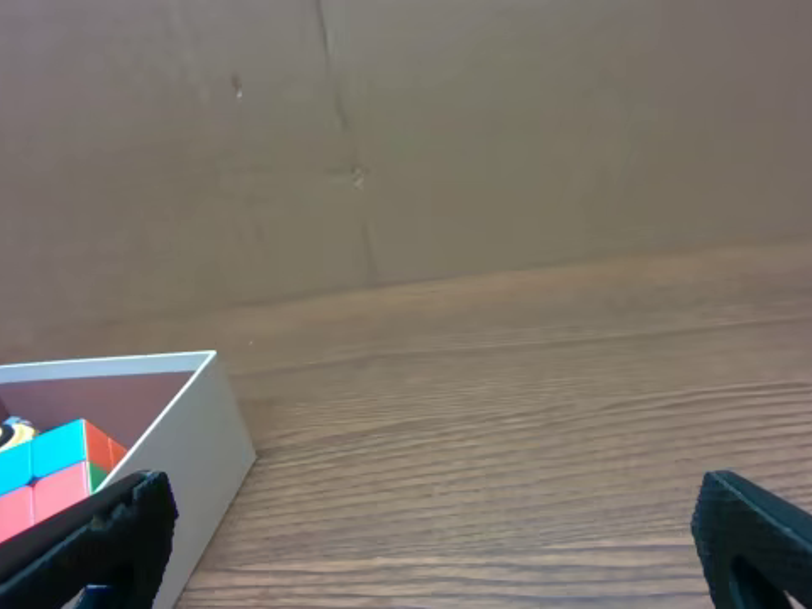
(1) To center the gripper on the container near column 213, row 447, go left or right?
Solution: left
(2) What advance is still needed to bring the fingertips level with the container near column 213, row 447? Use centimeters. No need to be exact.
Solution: roughly 21 cm
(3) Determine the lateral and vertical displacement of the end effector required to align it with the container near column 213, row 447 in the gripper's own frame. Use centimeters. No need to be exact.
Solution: 14 cm left; 16 cm down
